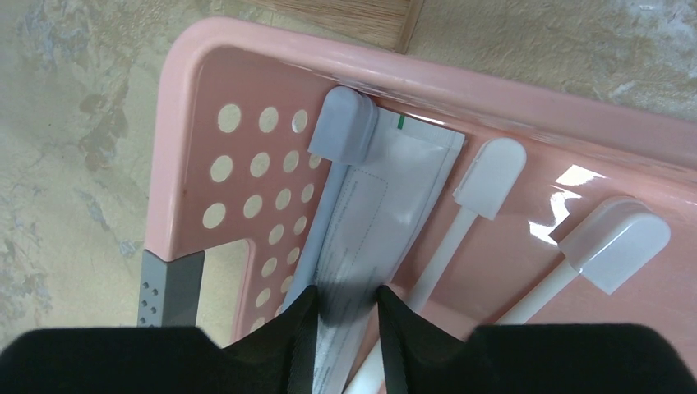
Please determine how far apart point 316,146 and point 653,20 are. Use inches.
4.4 inches
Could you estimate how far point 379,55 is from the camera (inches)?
2.5 inches
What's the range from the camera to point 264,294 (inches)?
5.3 inches
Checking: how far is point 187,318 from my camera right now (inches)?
4.2 inches
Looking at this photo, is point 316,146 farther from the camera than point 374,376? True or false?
false
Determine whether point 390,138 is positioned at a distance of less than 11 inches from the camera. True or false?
true
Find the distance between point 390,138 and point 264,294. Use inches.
3.0 inches
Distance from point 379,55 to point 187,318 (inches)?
3.6 inches
